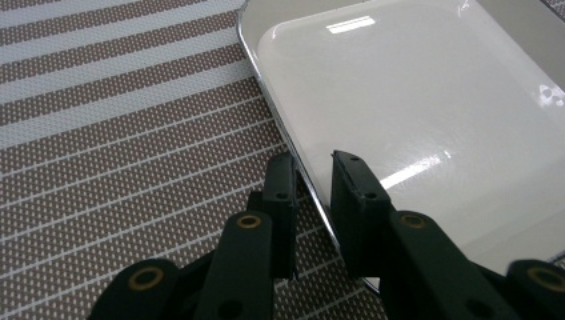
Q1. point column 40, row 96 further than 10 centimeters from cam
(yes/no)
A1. yes

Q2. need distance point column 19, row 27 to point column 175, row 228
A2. About 13 centimeters, straight-line.

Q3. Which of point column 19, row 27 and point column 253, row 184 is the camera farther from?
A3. Point column 19, row 27 is farther.

